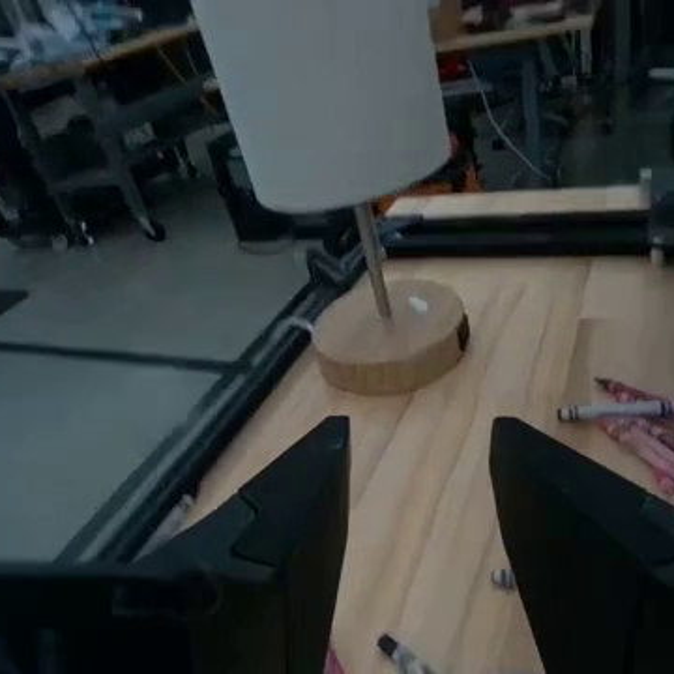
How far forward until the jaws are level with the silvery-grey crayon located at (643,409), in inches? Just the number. 11.0
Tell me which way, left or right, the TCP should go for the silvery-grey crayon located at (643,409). right
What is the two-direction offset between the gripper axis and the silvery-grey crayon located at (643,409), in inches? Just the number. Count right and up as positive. (6.9, -5.1)
